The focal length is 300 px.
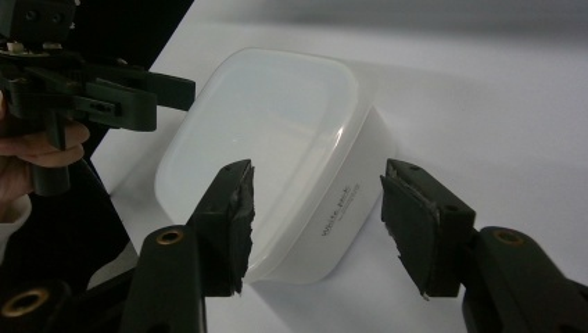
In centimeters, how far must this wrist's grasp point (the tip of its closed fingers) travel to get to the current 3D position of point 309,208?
1.8

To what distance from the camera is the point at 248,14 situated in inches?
13.73

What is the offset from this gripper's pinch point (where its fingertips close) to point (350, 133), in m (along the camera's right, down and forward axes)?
(0.015, -0.020, 0.012)

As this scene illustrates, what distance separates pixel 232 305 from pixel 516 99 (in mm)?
206

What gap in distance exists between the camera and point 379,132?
0.156 meters

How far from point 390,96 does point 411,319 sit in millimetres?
129

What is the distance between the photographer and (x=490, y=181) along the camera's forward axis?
5.64 inches

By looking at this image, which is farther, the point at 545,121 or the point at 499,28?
the point at 499,28

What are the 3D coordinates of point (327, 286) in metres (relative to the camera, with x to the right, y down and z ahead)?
(0.019, 0.068, 0.170)

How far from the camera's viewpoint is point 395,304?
5.76 inches

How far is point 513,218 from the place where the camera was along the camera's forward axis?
0.132 meters

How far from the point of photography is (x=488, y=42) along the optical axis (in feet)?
0.557

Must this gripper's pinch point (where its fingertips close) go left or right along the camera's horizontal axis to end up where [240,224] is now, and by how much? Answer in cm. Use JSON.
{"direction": "left", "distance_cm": 2.3}

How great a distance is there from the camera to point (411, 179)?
83mm

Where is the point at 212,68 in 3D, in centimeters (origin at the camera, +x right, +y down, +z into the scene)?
(-9.3, -11.3, 34.9)

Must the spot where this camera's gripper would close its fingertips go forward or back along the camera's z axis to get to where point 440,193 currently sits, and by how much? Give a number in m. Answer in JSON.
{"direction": "back", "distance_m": 0.037}

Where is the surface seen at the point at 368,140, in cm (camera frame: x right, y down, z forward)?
(3.6, -1.2, 14.6)

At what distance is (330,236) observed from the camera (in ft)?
0.488

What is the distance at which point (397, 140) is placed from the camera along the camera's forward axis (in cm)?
17.9

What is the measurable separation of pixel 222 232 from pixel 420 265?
50mm

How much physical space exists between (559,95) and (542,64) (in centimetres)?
2.0

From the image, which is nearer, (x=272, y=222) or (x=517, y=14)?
(x=272, y=222)

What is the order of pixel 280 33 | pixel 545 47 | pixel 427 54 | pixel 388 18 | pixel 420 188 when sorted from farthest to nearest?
pixel 280 33 > pixel 388 18 > pixel 427 54 > pixel 545 47 > pixel 420 188

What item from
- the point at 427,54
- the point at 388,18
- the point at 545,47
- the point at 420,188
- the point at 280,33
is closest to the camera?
the point at 420,188

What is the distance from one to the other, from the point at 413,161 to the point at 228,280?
5.08 inches

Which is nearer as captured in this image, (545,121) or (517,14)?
(545,121)

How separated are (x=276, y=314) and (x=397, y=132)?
0.131 meters
